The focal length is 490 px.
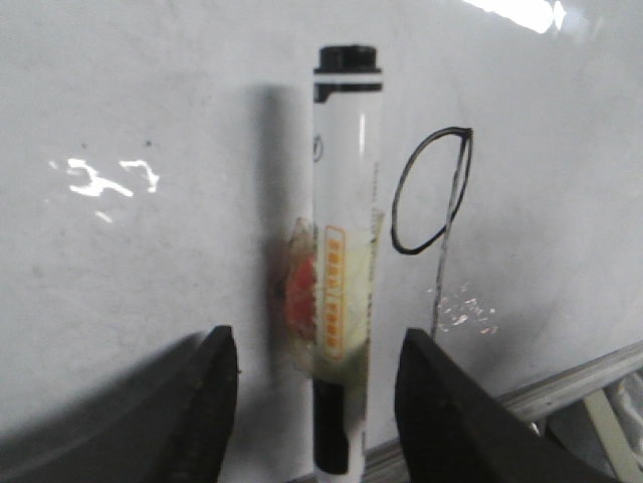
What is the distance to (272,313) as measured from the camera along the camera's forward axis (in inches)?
5.51

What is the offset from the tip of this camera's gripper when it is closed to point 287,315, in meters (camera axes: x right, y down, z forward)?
(-0.009, -0.007, 0.021)

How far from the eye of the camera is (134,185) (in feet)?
0.356

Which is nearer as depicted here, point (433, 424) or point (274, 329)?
point (433, 424)

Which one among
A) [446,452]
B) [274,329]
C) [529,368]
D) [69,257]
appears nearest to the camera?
[446,452]

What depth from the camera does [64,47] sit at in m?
0.095

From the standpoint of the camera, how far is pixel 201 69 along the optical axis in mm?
112

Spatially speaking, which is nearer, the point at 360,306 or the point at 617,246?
the point at 360,306

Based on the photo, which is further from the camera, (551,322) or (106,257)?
(551,322)

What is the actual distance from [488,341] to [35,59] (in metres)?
0.197

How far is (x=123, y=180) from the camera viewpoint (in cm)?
10.7

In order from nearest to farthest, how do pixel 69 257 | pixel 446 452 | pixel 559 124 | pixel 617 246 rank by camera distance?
pixel 446 452, pixel 69 257, pixel 559 124, pixel 617 246

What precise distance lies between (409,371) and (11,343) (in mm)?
80

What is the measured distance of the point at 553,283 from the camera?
0.812 ft

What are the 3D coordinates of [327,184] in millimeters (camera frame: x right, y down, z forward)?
(1, -8, 111)

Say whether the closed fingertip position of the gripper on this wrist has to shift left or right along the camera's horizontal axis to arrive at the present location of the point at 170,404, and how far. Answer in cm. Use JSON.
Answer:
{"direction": "left", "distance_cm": 2.4}

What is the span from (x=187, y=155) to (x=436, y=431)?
77 millimetres

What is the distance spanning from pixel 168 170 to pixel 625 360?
1.132 feet

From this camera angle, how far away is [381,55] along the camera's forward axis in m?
0.144

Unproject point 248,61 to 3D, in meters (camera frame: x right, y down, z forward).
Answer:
(-0.017, -0.038, 0.118)

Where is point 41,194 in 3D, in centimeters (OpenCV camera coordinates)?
(-5.5, -0.5, 9.8)

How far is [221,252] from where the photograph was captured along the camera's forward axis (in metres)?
0.125

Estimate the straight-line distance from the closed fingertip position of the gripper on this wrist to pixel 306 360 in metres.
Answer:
0.022

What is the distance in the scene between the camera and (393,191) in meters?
0.160

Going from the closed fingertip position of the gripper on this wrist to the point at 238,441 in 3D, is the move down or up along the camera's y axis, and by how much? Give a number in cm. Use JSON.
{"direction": "down", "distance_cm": 3.0}

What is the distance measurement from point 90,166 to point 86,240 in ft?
0.052
